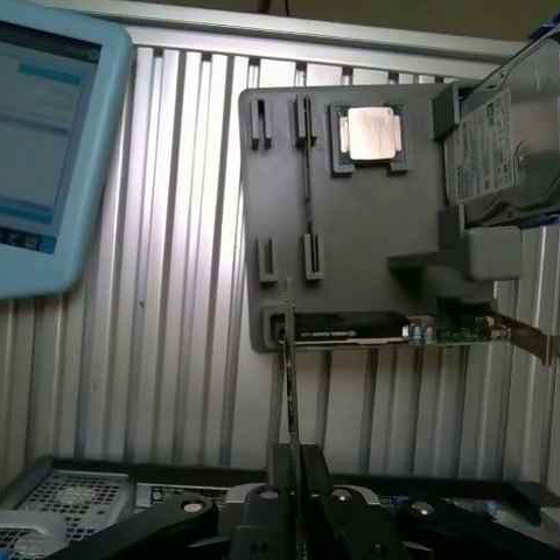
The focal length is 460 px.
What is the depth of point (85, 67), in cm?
34.4
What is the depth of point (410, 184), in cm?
38.1
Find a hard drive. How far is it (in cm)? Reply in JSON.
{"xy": [522, 152], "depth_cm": 27.6}
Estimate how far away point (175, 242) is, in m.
0.380
